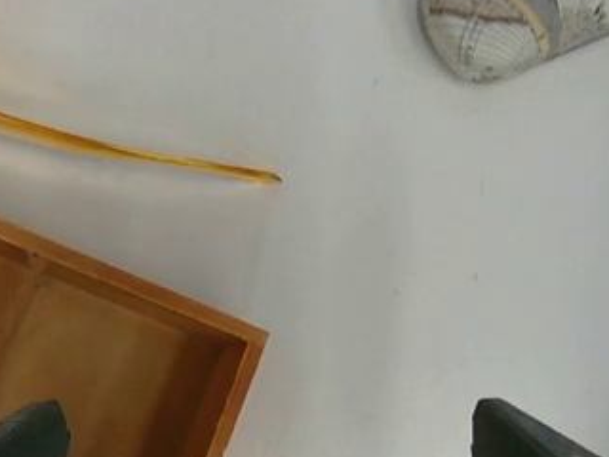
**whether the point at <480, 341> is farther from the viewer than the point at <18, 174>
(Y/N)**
Y

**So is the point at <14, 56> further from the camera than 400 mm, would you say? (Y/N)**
N

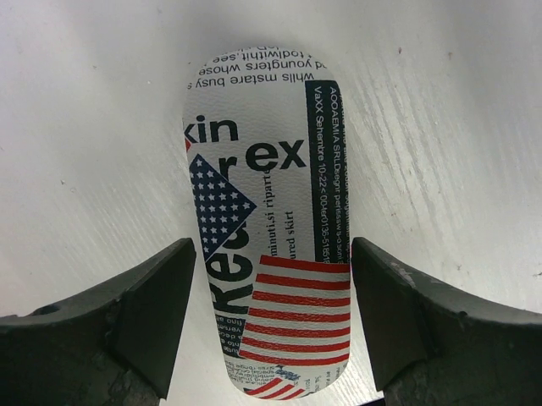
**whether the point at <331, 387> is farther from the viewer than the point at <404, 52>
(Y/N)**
Y

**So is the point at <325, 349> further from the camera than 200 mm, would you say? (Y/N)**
N

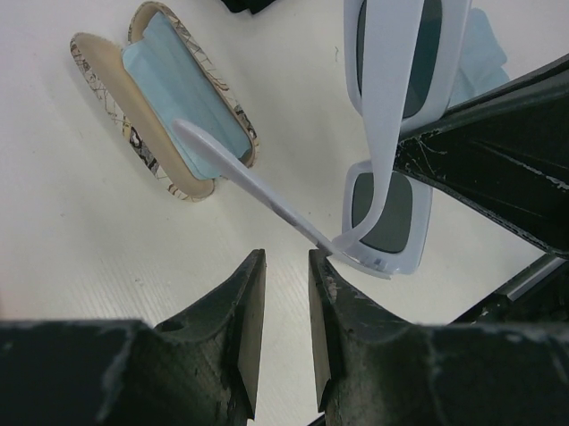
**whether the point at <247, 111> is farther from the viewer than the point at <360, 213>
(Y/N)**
Y

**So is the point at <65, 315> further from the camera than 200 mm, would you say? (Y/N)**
Y

